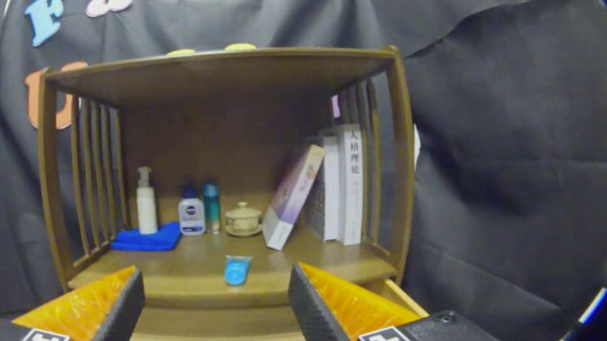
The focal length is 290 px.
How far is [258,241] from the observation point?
609 millimetres

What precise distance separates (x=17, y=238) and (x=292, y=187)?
1155mm

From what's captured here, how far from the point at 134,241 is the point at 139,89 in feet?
1.170

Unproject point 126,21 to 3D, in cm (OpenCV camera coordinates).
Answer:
(-68.0, -71.9, 88.0)

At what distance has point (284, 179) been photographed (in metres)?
0.688

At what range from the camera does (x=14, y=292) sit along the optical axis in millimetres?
653

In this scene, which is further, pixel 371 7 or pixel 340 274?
pixel 371 7

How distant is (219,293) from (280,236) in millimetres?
198

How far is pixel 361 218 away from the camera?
0.549 meters

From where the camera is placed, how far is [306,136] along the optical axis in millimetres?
705

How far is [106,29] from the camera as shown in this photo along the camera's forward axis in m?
0.847

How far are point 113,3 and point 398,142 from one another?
4.208ft

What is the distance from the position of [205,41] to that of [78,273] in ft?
3.322

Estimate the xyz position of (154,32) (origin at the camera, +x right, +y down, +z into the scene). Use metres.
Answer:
(-0.561, -0.641, 0.926)

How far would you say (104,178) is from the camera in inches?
20.57

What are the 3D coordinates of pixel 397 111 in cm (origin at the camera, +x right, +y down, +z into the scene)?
(14.9, -9.8, 42.2)

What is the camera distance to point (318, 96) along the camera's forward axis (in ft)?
2.325

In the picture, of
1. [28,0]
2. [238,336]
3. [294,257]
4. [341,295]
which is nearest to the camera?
[341,295]

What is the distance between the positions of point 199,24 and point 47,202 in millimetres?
993

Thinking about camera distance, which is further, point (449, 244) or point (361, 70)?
point (449, 244)

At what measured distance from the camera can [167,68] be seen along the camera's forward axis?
34.2cm

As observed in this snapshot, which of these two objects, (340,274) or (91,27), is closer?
(340,274)

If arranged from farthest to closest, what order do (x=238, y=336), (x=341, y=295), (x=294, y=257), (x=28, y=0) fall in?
1. (x=28, y=0)
2. (x=294, y=257)
3. (x=238, y=336)
4. (x=341, y=295)
